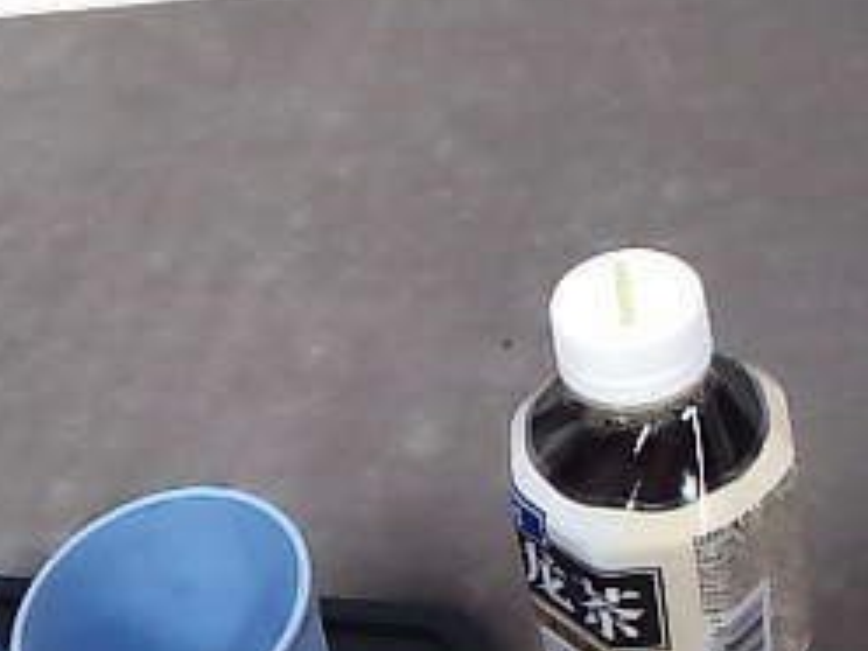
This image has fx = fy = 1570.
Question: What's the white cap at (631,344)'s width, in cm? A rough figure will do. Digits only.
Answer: 3

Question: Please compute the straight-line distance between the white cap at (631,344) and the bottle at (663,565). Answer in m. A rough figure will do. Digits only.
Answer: 0.05

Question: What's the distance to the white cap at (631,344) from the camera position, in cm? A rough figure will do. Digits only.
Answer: 31

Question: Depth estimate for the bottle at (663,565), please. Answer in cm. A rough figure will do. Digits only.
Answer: 32

